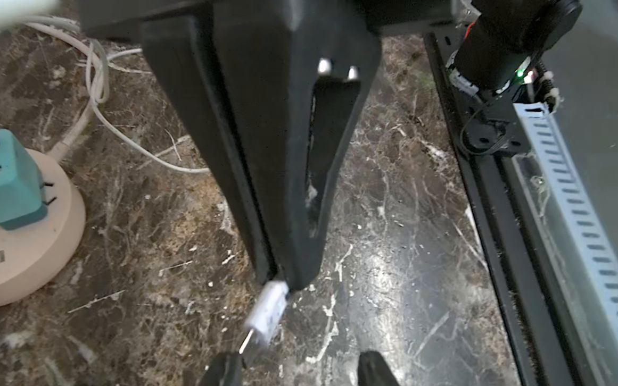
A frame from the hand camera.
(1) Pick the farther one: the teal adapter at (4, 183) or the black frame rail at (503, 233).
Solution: black frame rail
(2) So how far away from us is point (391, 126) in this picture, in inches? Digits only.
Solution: 14.5
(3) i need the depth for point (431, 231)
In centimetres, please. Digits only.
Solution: 31.9
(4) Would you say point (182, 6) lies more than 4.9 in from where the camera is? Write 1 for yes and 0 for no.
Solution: 0
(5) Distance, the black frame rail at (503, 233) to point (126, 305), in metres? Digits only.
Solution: 0.312
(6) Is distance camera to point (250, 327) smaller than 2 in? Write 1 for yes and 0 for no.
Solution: 0
